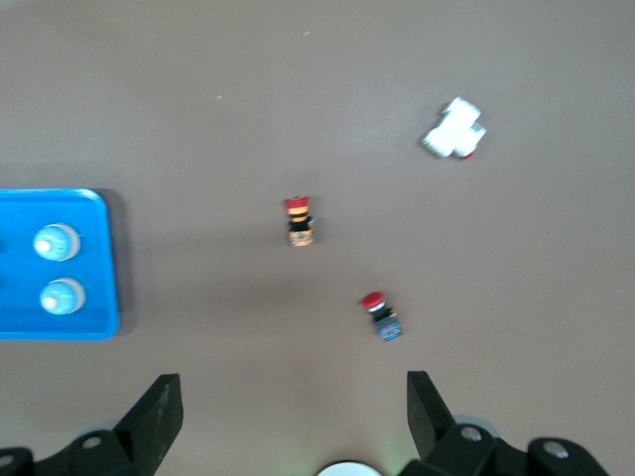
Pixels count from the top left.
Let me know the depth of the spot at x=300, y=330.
67.2 centimetres
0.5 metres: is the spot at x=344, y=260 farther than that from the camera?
yep
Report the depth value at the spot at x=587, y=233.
61.5 centimetres
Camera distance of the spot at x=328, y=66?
59.2 centimetres
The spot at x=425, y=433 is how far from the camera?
12.4 centimetres
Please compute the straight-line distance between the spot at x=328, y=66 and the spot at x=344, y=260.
30.8 centimetres
